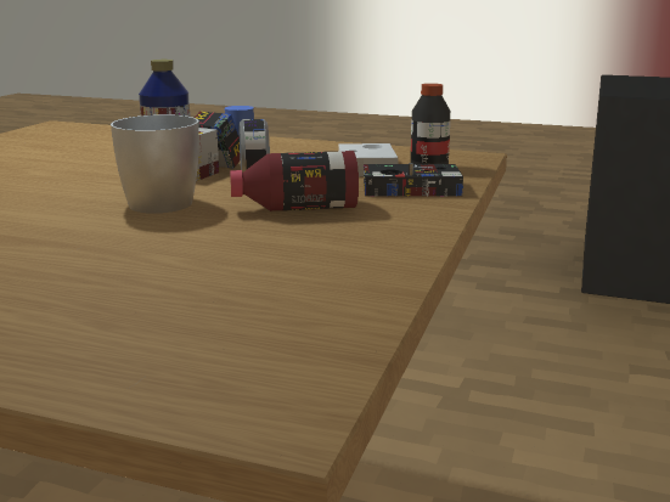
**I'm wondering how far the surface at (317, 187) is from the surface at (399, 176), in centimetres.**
Around 12.7cm.

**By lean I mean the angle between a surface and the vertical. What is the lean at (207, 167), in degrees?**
Around 0 deg.

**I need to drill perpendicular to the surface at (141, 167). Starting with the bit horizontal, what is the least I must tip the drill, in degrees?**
Around 6 deg.

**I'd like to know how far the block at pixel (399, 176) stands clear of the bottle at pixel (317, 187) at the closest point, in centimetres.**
Around 2.2cm.

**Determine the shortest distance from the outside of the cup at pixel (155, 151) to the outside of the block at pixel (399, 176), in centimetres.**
Around 20.1cm.

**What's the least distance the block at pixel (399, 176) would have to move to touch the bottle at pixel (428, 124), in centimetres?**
Around 4.7cm.

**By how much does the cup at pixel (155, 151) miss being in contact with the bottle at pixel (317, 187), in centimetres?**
Around 4.3cm.

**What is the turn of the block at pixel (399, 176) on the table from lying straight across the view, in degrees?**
Around 0 deg.

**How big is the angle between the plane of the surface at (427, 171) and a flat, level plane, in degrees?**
Around 1 deg.

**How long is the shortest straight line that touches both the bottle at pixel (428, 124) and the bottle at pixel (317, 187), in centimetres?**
Around 16.1cm.

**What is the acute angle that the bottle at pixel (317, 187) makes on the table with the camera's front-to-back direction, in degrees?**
Around 82 deg.

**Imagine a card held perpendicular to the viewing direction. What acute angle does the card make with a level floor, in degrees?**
Around 70 deg.

